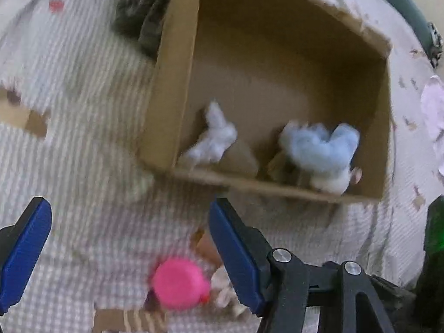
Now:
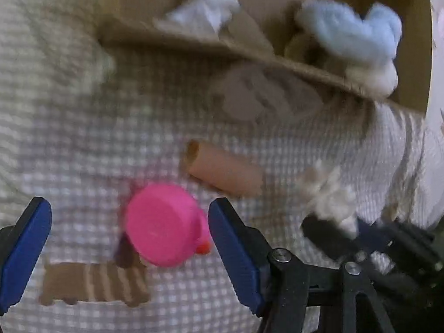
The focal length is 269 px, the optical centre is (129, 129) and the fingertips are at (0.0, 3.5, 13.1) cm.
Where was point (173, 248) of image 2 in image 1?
[185, 297]
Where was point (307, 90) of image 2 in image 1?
[276, 199]
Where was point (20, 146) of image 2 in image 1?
[89, 229]
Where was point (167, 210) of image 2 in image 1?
[181, 273]
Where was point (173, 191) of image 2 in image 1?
[186, 263]
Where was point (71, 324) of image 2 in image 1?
out of view
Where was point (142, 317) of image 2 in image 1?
out of view
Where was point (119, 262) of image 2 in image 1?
[146, 308]
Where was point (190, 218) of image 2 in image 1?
[196, 278]
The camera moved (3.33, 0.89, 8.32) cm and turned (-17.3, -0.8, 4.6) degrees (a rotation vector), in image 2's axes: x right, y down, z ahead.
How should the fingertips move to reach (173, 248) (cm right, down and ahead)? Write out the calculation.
In image 1: (185, 297)
Lens distortion: too large to triangulate
Depth ≈ 12.8 cm
Right of the camera ≈ 2.3 cm
Down from the camera ≈ 6.1 cm
Offset = (right, down, depth) - fingertips = (2.3, 6.1, 12.8) - (0.0, 3.5, 13.1) = (2.3, 2.6, -0.3) cm
Would closing now pinch that exact spot? no
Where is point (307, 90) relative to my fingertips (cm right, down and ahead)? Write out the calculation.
In image 1: (276, 199)
Lens distortion: noticeable, but triangulation still works here
With the camera's turn undone = (276, 199) rotated by (17.3, 0.8, -4.6) degrees = (279, 105)
Shift in x = 279 - 307 = -28 px
Pixels from centre = 279 - 129 = 150 px
Depth = (focal length × move right - pixels from centre × move ahead) / shift = (269 × 3.33 - 150 × 8.32) / (-28) = (895.77 - 1248) / (-28) = -352.23 / (-28) = 12.6 cm
Right of the camera ≈ 10.0 cm
Down from the camera ≈ -2.2 cm
Offset = (right, down, depth) - fingertips = (10.0, -2.2, 12.6) - (0.0, 3.5, 13.1) = (10.0, -5.7, -0.5) cm
Would closing now pinch that exact spot? no
